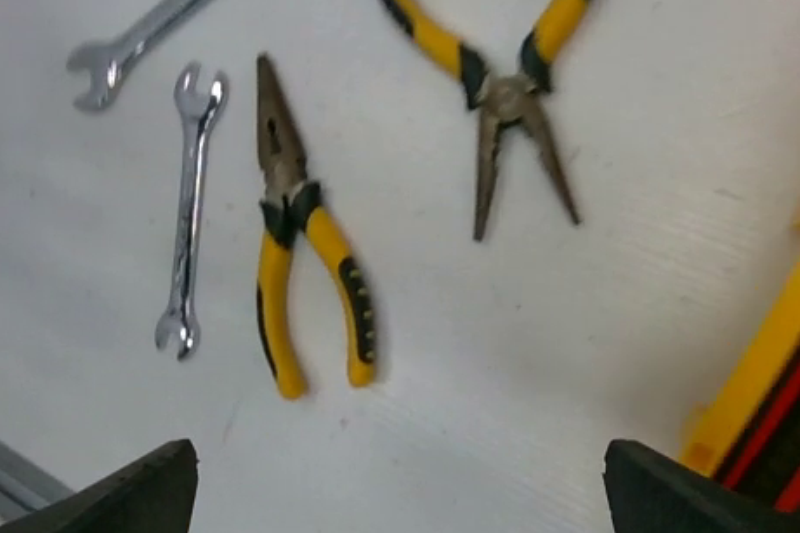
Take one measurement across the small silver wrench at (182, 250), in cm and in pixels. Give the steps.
Actual span: about 12.9 cm
Endpoints: (172, 341), (200, 91)
Span in the image = sqrt((200 - 172)^2 + (341 - 91)^2) = 252 px
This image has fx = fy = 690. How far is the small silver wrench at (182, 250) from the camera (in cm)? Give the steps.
Depth = focal length * actual span / span in the image = 690 * 12.9 / 252 = 35.3 cm
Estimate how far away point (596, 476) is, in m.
0.288
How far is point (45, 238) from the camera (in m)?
0.386
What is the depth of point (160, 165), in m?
0.356
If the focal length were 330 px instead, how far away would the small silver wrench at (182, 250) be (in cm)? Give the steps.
Depth = focal length * actual span / span in the image = 330 * 12.9 / 252 = 16.9 cm
